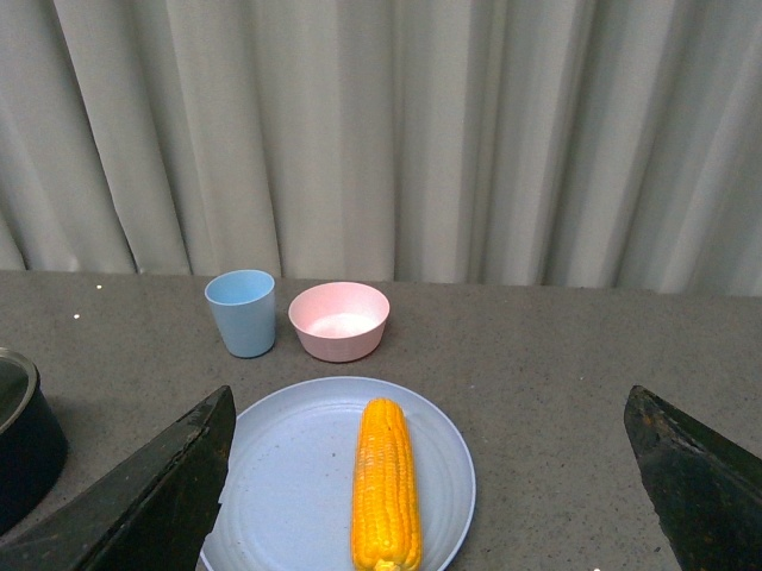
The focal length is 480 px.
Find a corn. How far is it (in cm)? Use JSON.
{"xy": [387, 541], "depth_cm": 31.2}
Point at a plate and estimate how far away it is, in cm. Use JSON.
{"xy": [283, 516], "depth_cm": 37.3}
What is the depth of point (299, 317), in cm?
57.8
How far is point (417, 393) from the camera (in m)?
0.46
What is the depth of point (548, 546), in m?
0.36
